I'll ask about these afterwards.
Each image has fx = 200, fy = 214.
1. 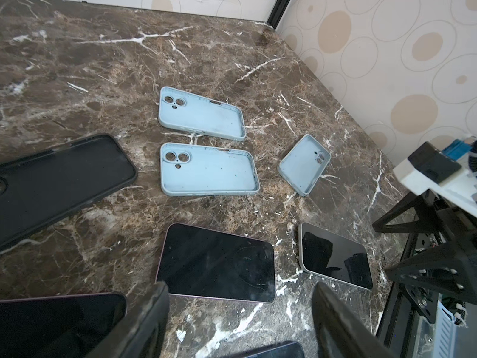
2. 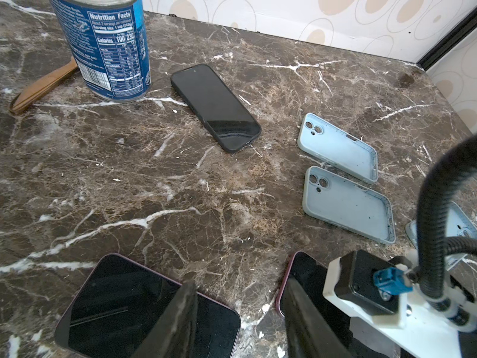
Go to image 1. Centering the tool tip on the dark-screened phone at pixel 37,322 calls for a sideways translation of 16.4 centimetres to the left.
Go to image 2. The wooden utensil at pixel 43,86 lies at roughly 24.4 centimetres from the camera.
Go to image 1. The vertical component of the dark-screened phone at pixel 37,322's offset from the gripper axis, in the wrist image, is 8.3 centimetres down.
